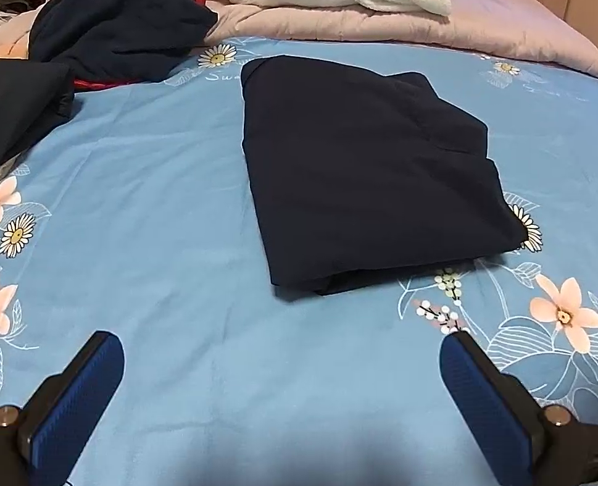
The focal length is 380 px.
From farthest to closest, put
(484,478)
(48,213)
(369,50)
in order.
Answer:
(369,50), (48,213), (484,478)

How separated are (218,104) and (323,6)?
34.6cm

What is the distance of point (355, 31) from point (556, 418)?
0.767 m

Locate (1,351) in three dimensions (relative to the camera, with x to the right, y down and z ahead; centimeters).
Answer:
(-28.8, 11.0, 27.5)

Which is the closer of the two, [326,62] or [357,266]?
[357,266]

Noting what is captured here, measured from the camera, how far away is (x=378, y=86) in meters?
0.425

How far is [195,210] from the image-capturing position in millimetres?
393

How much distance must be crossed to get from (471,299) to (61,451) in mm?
326

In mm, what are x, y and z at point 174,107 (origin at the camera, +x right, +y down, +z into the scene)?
(-191, -209, 537)

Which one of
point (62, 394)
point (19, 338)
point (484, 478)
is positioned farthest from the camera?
point (19, 338)

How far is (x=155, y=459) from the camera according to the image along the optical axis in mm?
229

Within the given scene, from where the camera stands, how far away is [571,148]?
0.468 m

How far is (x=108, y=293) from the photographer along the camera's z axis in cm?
32.4

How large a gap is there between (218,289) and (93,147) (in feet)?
1.059

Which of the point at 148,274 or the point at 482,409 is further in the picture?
the point at 148,274

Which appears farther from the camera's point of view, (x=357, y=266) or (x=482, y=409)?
(x=357, y=266)

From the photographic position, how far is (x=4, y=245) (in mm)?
363

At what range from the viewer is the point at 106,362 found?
97 millimetres

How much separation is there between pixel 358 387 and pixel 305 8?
710mm

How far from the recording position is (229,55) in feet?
2.129

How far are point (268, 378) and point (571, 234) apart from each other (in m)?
0.369

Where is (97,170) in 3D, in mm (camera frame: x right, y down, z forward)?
(-265, -93, 443)

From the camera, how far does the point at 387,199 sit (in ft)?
1.077
